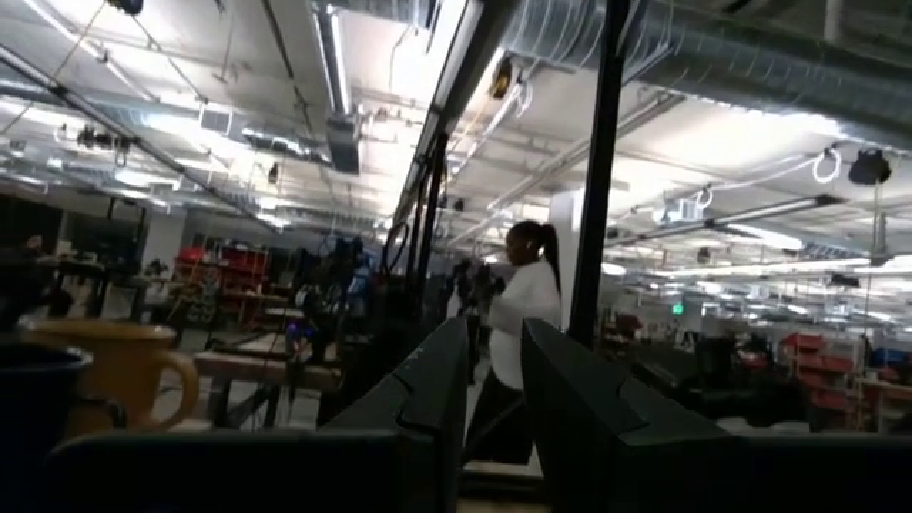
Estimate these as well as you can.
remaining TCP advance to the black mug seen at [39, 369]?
In the pointing direction, the distance still to close between the jaws and the black mug seen at [39, 369] is 131 mm.
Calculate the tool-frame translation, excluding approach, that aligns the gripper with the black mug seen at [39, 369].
The sideways and vertical offset from the gripper's axis to the black mug seen at [39, 369] is 255 mm left and 95 mm down.
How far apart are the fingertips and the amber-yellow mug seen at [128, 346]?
The gap from the gripper tips to the amber-yellow mug seen at [128, 346] is around 385 mm.
